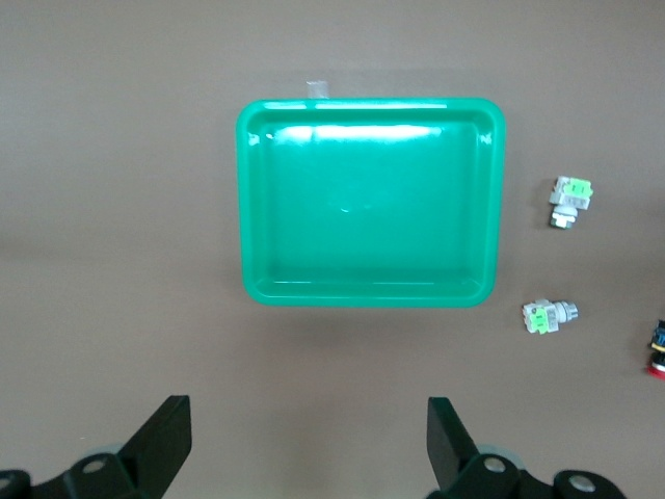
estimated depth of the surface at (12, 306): 60 centimetres
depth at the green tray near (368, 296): 54 centimetres
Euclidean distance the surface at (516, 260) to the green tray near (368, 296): 21 centimetres
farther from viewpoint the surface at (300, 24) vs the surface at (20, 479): The surface at (300, 24)
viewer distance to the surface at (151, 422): 13 centimetres
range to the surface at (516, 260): 55 centimetres
